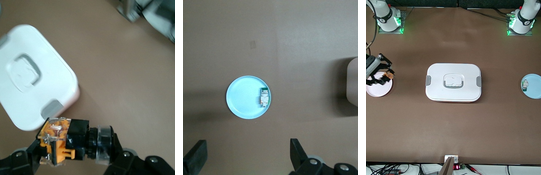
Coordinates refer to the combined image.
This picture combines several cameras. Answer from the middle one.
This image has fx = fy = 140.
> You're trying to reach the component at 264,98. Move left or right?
right
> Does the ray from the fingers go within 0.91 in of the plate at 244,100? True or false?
false
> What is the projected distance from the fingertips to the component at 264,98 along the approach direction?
16.0 in
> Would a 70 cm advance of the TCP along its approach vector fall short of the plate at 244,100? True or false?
false
